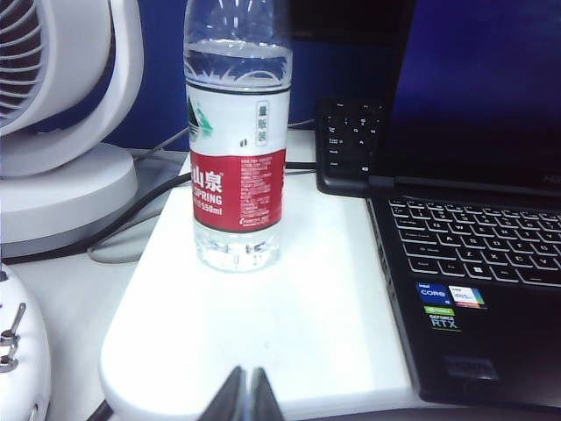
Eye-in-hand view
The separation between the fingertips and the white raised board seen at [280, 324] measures 14.8 centimeters.
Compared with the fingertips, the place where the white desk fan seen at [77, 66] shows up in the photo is higher.
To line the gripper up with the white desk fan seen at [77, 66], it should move 16.9 centimeters to the left and 2.4 centimeters up.
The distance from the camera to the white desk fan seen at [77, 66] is 33.4 centimeters.
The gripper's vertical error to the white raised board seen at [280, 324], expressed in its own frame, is 9.7 centimeters down.
